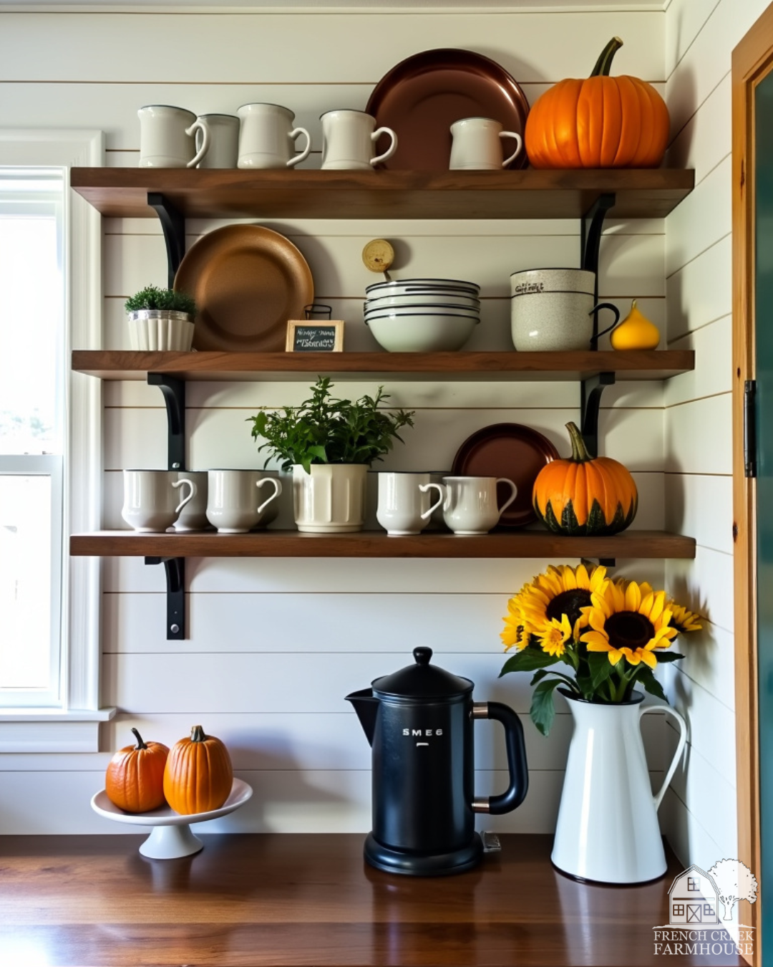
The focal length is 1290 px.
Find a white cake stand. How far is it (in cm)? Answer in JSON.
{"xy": [170, 822], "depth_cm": 178.6}
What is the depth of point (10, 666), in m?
1.977
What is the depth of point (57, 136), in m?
1.913
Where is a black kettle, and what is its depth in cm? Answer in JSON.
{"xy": [431, 768], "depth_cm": 176.5}
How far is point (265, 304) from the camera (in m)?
1.919
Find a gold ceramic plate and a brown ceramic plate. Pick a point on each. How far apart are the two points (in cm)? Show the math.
Gold ceramic plate: pixel (245, 288), depth: about 191.5 cm
Brown ceramic plate: pixel (442, 104), depth: about 190.5 cm
Difference across the image: about 39.9 cm
Depth difference = 191.5 - 190.5 = 1.0 cm
Straight-line distance = sqrt(difference across the image^2 + depth difference^2) = sqrt(39.9^2 + 1.0^2) = 39.9 cm
